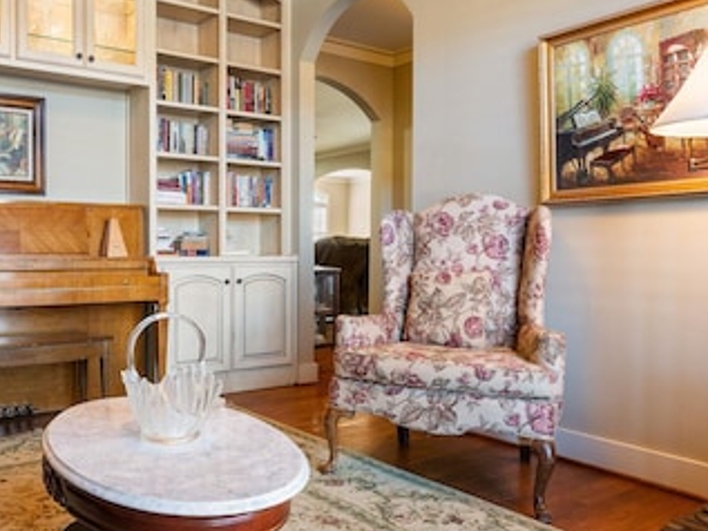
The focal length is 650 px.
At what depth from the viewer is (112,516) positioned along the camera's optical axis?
3.86 feet

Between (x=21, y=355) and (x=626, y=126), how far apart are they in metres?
2.62

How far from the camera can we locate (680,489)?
8.69 feet

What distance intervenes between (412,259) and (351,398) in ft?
2.47

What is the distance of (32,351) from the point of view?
2680 millimetres

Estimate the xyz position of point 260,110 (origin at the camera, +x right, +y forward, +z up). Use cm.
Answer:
(-62, 418, 101)

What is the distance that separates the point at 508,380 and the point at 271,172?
8.09ft

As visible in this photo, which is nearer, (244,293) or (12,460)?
(12,460)

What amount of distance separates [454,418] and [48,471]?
145cm

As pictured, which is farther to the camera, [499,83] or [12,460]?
[499,83]

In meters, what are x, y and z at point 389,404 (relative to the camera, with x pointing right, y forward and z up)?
(0.11, 2.46, -0.51)

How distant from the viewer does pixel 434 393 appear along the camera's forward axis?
7.90 ft

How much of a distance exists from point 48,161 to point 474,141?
2.24 metres

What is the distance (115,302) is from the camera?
3147 millimetres

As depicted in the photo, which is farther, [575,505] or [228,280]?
[228,280]

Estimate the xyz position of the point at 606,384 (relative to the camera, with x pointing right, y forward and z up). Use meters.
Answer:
(0.95, 2.86, -0.47)

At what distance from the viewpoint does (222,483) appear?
1.21 meters

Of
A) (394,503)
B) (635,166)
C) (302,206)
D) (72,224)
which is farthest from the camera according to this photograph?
(302,206)

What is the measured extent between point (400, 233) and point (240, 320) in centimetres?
133

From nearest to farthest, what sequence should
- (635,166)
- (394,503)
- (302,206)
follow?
(394,503)
(635,166)
(302,206)

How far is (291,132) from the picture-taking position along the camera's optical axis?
4204 millimetres

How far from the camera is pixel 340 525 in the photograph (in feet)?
6.75

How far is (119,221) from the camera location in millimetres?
3491
